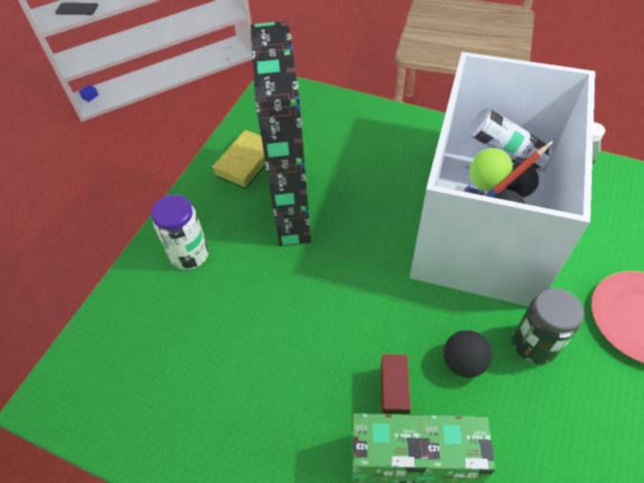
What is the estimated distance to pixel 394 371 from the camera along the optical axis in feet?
2.403

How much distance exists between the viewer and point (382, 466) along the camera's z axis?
2.060 ft

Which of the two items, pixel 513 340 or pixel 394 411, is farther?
pixel 513 340

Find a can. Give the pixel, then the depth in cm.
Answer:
[508,138], 87.4 cm

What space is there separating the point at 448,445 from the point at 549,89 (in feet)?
1.883

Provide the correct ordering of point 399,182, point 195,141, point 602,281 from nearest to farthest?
point 602,281 < point 399,182 < point 195,141

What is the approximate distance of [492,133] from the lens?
87.1 cm

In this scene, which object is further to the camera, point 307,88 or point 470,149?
point 307,88

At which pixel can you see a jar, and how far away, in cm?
[179,231], 81.6 cm

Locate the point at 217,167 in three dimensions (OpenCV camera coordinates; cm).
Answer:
(-19.6, -13.8, 99.9)

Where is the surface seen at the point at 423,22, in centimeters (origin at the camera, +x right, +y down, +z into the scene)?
(36.3, -78.7, 194.0)

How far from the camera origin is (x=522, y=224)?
2.300 feet

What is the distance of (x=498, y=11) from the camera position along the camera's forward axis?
196.2 cm

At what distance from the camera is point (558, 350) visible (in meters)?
0.747

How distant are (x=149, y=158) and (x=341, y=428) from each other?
1.773m

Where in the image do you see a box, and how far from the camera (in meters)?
(281, 129), 0.711 meters

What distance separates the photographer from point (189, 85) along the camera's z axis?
2.500m

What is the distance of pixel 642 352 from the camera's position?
783 millimetres

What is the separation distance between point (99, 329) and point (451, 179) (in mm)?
660

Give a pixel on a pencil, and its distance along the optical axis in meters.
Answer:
(517, 171), 0.768 meters

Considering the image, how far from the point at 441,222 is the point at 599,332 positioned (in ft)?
1.008
